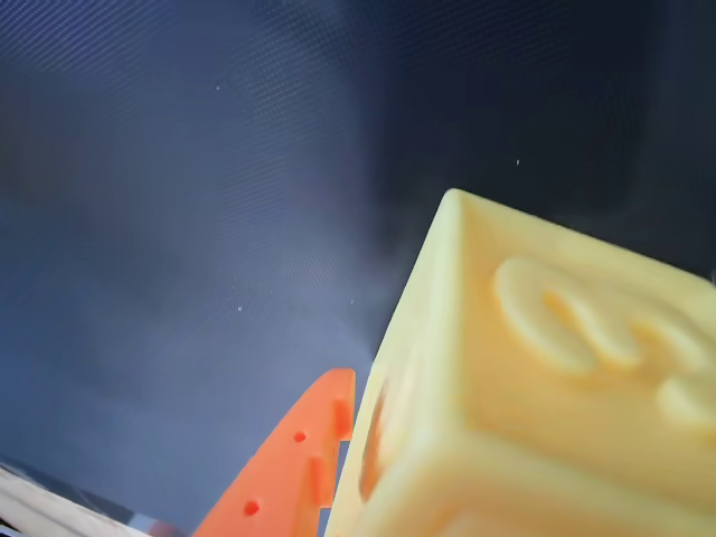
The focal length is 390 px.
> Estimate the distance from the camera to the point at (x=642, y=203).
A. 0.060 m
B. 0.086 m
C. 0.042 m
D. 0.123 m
D
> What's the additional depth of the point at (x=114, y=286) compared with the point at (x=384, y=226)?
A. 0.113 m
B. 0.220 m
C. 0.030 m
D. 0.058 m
C
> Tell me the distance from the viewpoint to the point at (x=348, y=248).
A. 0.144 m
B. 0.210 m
A
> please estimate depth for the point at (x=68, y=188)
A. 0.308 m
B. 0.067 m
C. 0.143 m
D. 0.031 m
C
